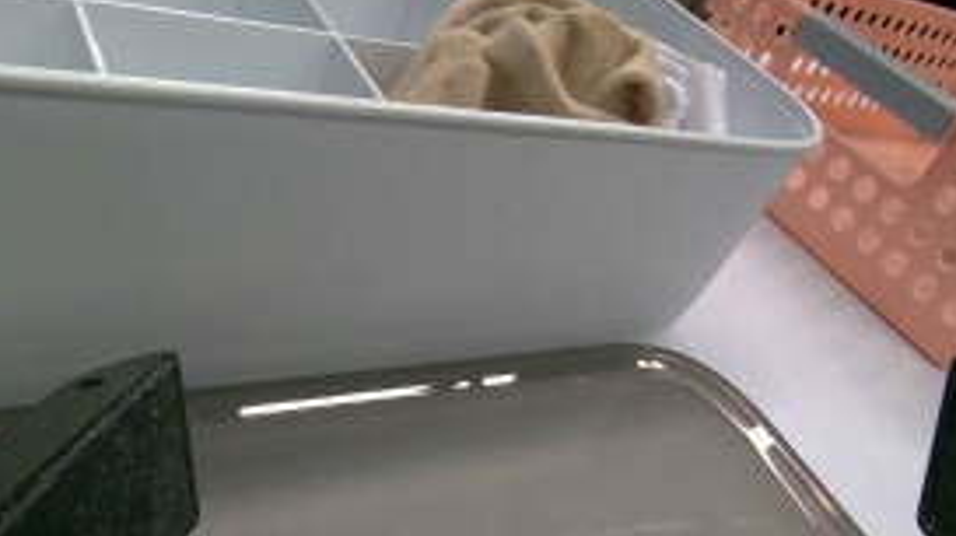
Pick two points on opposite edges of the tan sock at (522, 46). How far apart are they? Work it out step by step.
Real size ~ 5.7 cm
Edge pixels: (427, 37), (657, 60)
Size in pixels = sqrt((657 - 427)**2 + (60 - 37)**2) = 231 px
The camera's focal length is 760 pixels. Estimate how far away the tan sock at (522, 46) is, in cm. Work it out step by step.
Distance = focal length * real size / size in pixels = 760 * 5.7 / 231 = 18.8 cm
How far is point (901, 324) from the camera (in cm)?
31.5
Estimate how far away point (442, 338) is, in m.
0.19
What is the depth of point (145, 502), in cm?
8.0
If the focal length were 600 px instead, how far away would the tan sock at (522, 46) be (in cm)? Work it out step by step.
Distance = focal length * real size / size in pixels = 600 * 5.7 / 231 = 14.8 cm
